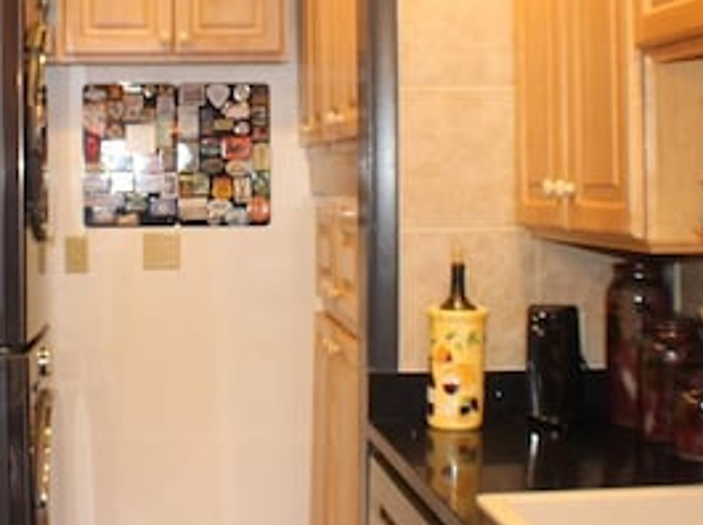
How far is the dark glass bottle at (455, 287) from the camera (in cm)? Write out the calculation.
Opposite edges: (457, 257), (457, 311)
Physical span ≈ 11.3 cm
Span in pixels = 311 − 257 = 54 px
Focal length ≈ 960 px
Depth = focal length × physical span / span in pixels = 960 × 11.3 / 54 = 200.9 cm
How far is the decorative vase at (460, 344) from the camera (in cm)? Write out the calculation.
Opposite edges: (458, 256), (454, 432)
Physical span ≈ 36.2 cm
Span in pixels = √((458 − 454)² + (432 − 256)²) = 176 px
Depth = focal length × physical span / span in pixels = 960 × 36.2 / 176 = 197.5 cm
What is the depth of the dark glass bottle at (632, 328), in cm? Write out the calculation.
Opposite edges: (637, 257), (637, 431)
Physical span ≈ 35.7 cm
Span in pixels = 431 − 257 = 174 px
Depth = focal length × physical span / span in pixels = 960 × 35.7 / 174 = 197.0 cm
